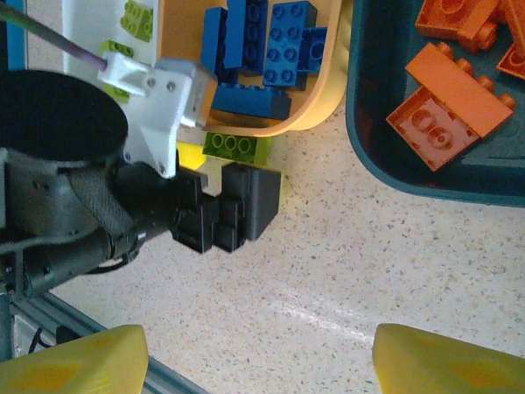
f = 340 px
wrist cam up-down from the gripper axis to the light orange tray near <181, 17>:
up by 9 cm
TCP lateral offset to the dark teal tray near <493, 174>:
right by 15 cm
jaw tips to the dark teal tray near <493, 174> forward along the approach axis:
13 cm
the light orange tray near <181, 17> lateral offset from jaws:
left by 7 cm
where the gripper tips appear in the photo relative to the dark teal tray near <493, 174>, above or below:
below
